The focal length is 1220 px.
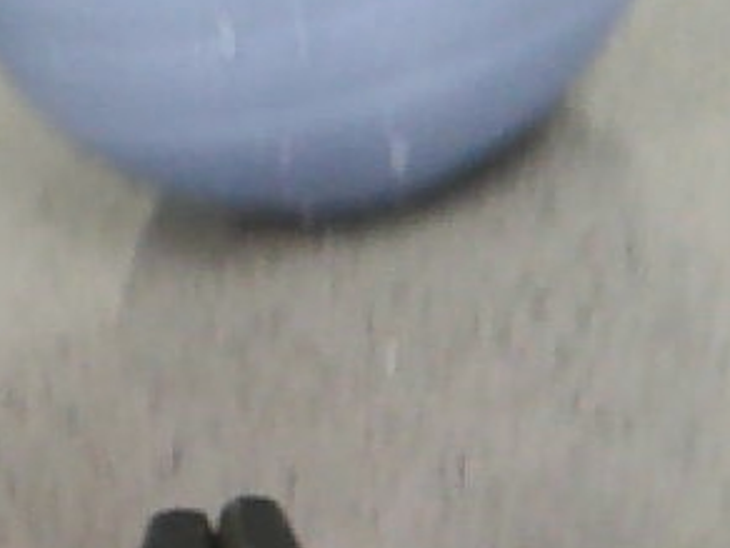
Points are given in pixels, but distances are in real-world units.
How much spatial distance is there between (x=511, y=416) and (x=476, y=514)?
0.78 inches

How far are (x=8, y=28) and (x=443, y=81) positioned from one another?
2.80 inches

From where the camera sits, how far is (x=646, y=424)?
0.610 ft

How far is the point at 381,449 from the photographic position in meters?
0.19

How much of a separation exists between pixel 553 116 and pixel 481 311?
0.06 metres

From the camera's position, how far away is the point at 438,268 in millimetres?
225

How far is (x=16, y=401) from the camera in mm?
218

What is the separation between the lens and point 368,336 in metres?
0.21

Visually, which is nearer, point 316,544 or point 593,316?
point 316,544

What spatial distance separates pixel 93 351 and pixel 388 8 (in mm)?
93

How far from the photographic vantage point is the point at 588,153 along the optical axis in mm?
246

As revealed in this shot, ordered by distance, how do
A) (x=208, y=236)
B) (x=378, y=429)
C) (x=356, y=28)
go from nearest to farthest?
1. (x=356, y=28)
2. (x=378, y=429)
3. (x=208, y=236)

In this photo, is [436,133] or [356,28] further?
[436,133]

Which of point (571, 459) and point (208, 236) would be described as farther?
point (208, 236)

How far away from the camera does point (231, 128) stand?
0.625 feet

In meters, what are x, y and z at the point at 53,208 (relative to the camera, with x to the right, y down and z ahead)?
(-0.071, -0.015, 0.272)

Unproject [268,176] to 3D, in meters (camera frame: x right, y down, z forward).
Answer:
(-0.016, -0.016, 0.205)

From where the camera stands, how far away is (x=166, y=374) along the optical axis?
21.6 cm

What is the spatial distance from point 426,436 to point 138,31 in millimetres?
76

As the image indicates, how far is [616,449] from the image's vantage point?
183 millimetres

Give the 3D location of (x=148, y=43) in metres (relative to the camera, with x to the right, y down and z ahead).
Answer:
(-0.032, -0.034, 0.180)

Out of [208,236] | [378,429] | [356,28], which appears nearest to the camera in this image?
[356,28]

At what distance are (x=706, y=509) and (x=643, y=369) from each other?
2.9 cm
